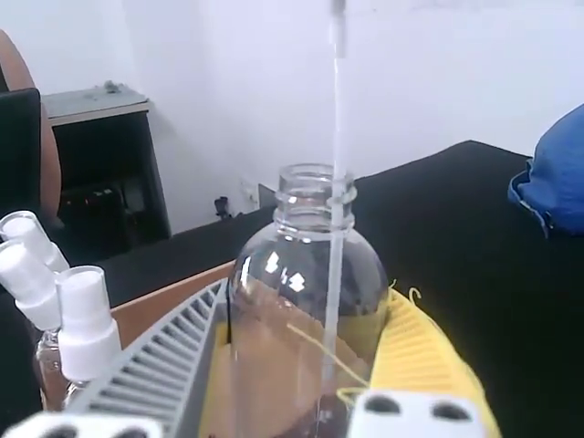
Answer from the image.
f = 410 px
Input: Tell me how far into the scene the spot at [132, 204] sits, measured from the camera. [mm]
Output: 1686 millimeters, roughly.
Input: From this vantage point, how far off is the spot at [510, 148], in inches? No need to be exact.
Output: 28 inches, roughly.
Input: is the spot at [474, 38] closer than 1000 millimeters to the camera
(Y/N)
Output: Y.
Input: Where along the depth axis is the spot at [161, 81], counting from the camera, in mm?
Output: Approximately 1561 millimeters.
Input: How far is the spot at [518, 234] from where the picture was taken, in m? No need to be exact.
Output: Around 0.48 meters.
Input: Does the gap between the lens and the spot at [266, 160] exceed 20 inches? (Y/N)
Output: Y.
